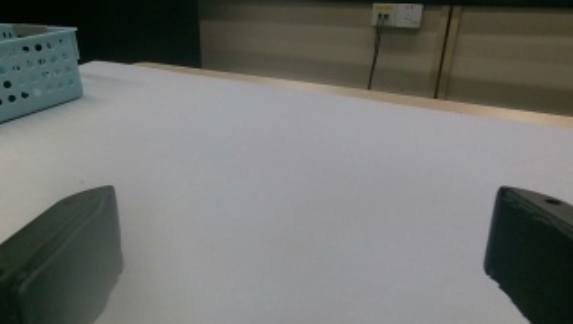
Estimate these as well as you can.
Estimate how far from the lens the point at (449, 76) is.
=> Roughly 1.447 m.
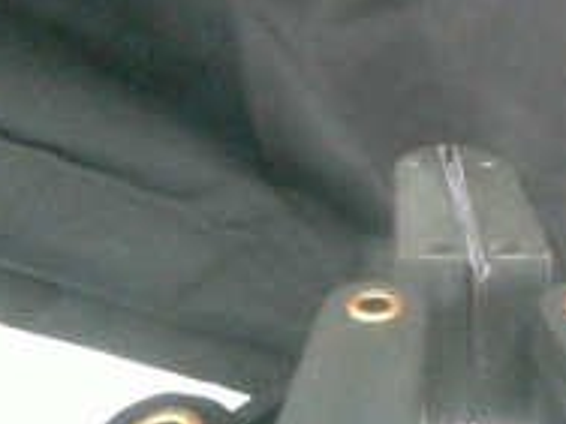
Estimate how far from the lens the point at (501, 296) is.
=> Roughly 0.072 m.
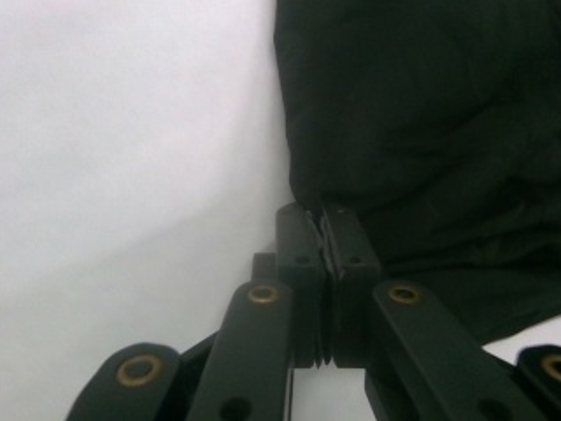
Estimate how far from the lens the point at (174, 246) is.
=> Roughly 0.107 m.
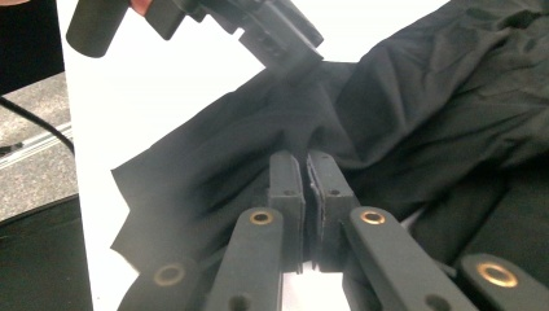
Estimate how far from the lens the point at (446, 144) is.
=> Roughly 0.156 m.
